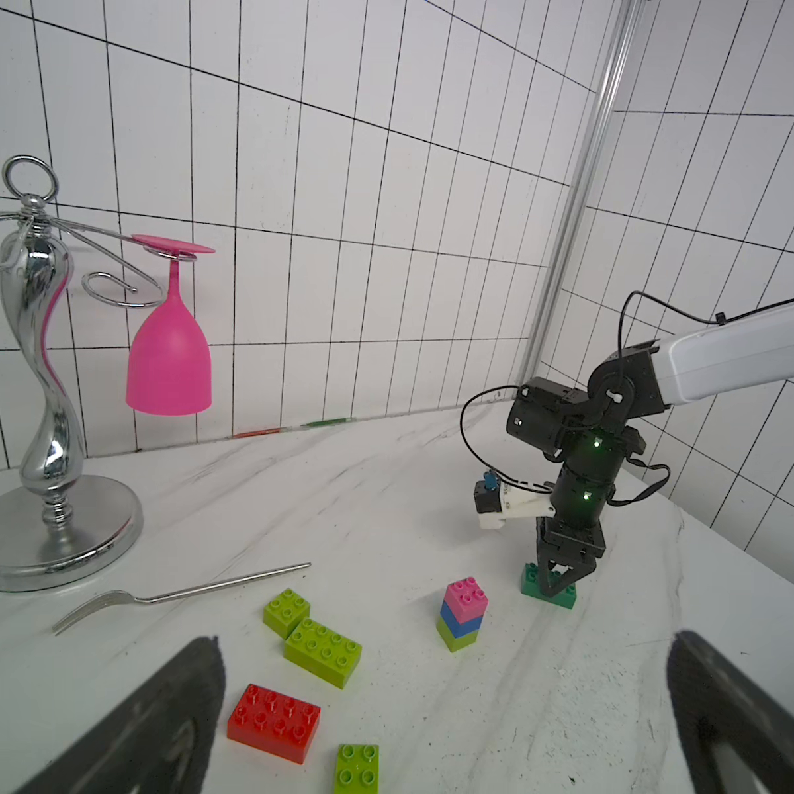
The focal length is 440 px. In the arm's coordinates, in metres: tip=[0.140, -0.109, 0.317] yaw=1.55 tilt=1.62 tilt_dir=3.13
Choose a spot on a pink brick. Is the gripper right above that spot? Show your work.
Pink brick: pixel (467, 599)
Spot straight below the gripper: below the picture
Gap right in the picture ≈ 0.091 m
Gap up in the picture ≈ 0.261 m
Picture right, in the arm's axes = (cos(yaw), sin(yaw)) = (cos(1.55), sin(1.55)) = (0.021, 1.000)
Picture up, in the arm's axes = (-sin(yaw), cos(yaw)) = (-1.000, 0.021)
Move = gap right × picture right + gap up × picture up = 0.091 × (0.021, 1.000) + 0.261 × (-1.000, 0.021) = (-0.259, 0.096) m
Target = tip + move = (0.140, -0.109) + (-0.259, 0.096) = (-0.119, -0.013) m
Length of the move = √((-0.259)² + 0.096²) = 0.276 m
Lined up (within 0.02 m)? 0.276 ≥ 0.02, so no
